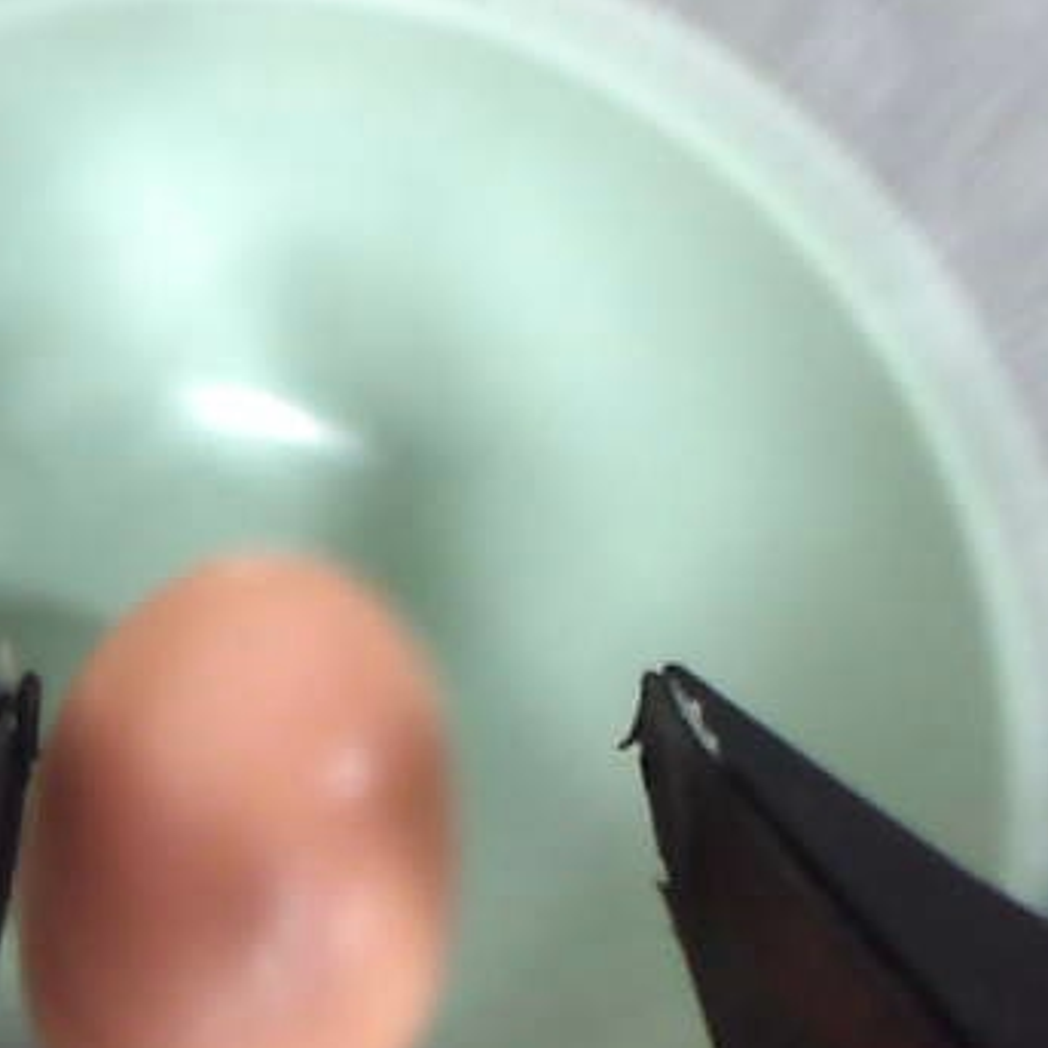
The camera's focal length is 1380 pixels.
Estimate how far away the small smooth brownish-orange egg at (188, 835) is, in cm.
11.6
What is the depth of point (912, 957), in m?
0.081
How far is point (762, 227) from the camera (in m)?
0.144
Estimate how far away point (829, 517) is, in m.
0.148
